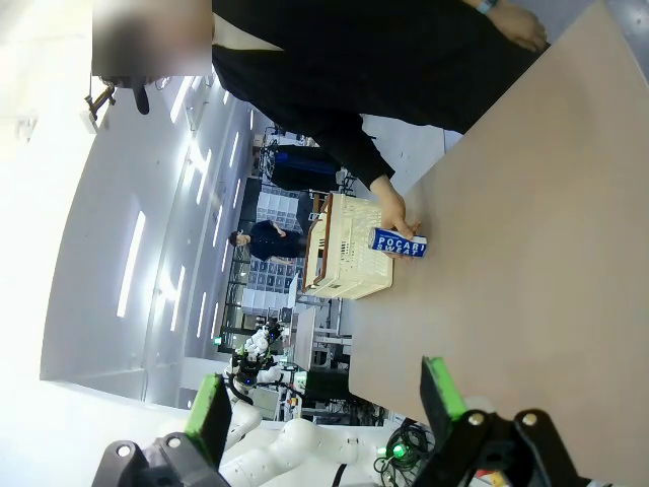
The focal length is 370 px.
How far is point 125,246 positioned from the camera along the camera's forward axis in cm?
294.1

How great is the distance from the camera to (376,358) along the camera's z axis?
1047 millimetres

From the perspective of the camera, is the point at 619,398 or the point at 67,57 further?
the point at 67,57

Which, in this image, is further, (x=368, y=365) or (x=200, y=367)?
(x=200, y=367)

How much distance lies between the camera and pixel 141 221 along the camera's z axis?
3.217 m

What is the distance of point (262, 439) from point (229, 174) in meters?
4.228

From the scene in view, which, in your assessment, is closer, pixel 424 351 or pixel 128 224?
pixel 424 351

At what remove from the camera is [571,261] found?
1.295 feet

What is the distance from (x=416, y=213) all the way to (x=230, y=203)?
15.131 ft

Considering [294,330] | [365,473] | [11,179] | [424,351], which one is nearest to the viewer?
[424,351]

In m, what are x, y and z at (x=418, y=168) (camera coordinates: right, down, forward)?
(0.866, -0.738, 3.179)

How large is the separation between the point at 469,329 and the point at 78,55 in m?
3.071

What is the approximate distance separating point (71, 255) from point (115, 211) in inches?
27.10

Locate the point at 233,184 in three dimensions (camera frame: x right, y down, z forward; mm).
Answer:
(-1304, -984, 5253)

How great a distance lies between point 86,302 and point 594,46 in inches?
116.94

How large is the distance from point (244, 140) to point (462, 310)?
5.133m

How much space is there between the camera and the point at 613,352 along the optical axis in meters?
0.303

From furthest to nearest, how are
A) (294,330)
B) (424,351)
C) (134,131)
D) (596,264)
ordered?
(294,330)
(134,131)
(424,351)
(596,264)

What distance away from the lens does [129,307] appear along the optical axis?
10.093ft

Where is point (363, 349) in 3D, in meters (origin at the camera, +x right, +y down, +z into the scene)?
(0.137, 0.327, 1.182)

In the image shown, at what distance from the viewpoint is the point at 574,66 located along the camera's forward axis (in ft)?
1.274

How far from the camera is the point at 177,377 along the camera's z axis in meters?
4.567

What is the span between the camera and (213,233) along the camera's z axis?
516.3cm
